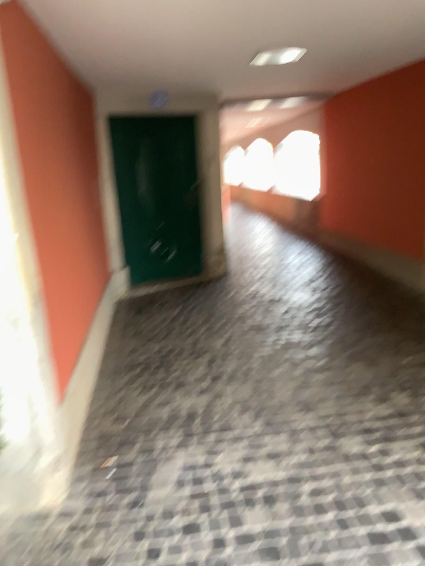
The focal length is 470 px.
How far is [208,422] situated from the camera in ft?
8.66

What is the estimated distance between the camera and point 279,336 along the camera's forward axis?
12.4 feet

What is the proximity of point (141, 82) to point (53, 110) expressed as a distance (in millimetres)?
1397

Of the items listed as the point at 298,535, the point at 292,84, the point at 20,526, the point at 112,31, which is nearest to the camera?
the point at 298,535

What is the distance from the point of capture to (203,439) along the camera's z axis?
8.13 feet

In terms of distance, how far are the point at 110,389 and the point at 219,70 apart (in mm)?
2625

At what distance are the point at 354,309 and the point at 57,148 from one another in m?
2.82

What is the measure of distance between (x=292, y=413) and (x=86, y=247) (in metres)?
2.03

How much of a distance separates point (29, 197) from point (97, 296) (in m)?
2.28

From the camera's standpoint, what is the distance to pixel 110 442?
251 cm

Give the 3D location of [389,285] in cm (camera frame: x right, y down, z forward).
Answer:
(182, 4, 488)

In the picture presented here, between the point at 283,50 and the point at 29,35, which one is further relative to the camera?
the point at 283,50

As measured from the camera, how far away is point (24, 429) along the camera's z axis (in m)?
1.98

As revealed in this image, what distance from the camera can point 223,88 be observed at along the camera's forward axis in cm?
462

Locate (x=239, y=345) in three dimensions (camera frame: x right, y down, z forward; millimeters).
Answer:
(200, 494, 3680)

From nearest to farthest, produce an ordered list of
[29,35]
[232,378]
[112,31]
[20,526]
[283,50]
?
1. [20,526]
2. [29,35]
3. [112,31]
4. [232,378]
5. [283,50]

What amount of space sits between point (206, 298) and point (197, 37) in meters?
2.57

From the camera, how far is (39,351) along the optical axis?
198cm

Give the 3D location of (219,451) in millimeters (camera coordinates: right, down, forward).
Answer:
(29, 853, 2379)

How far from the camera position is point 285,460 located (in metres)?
2.29

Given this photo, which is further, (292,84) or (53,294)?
(292,84)

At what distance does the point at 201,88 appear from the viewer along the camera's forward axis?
4.48 metres

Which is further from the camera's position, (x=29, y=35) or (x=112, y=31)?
(x=112, y=31)
